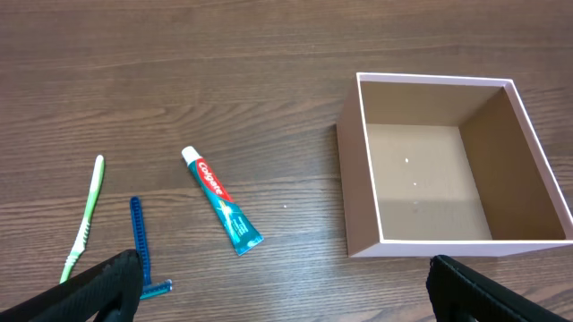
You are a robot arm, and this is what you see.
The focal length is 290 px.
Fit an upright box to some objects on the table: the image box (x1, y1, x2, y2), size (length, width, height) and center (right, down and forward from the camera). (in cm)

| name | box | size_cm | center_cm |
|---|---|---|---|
| teal toothpaste tube | [182, 146, 263, 256] | [14.3, 2.9, 2.0] | [-8.0, 4.1, 34.5] |

